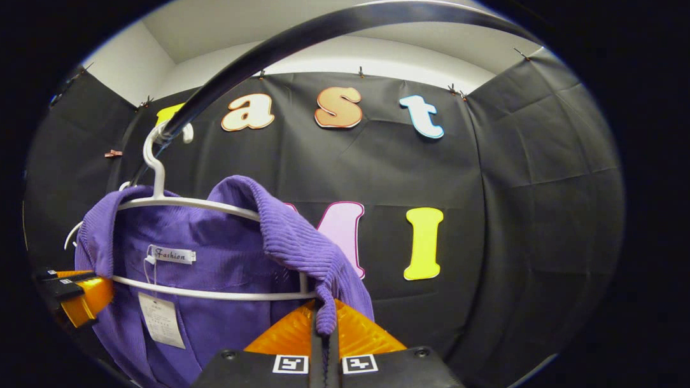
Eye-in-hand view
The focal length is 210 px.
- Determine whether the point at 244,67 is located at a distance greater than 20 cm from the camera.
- No
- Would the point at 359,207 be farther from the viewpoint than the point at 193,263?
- Yes
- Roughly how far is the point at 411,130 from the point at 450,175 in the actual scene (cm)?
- 27.4 cm
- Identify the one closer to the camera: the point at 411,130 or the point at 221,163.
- The point at 221,163
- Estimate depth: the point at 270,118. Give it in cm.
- 72.2 cm
